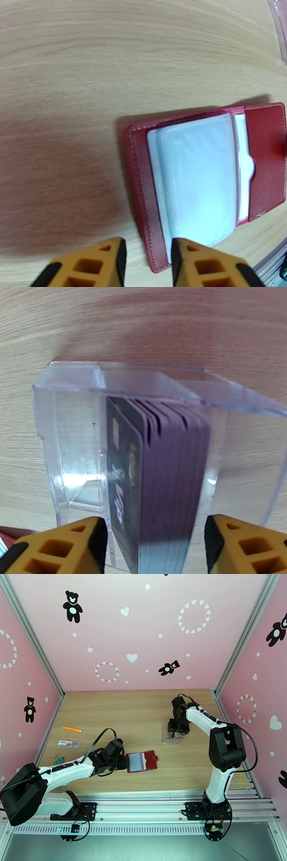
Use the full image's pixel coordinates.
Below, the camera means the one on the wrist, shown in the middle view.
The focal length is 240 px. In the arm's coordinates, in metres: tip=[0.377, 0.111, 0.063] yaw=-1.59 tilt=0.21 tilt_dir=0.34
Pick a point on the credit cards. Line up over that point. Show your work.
Credit cards: at (161, 476)
Spot straight below the gripper: (158, 527)
Gap right in the picture ≈ 0.001 m
Gap up in the picture ≈ 0.031 m
Picture right, in the arm's axes = (cos(yaw), sin(yaw)) = (cos(-1.59), sin(-1.59)) = (-0.019, -1.000)
Picture up, in the arm's axes = (-sin(yaw), cos(yaw)) = (1.000, -0.019)
Move = gap right × picture right + gap up × picture up = 0.001 × (-0.019, -1.000) + 0.031 × (1.000, -0.019) = (0.031, -0.002) m
Goal = tip + move = (0.377, 0.111) + (0.031, -0.002) = (0.408, 0.109) m
Length of the move = √(0.031² + (-0.002)²) = 0.031 m
Already lined up (within 0.02 m)? 0.031 ≥ 0.02, so no
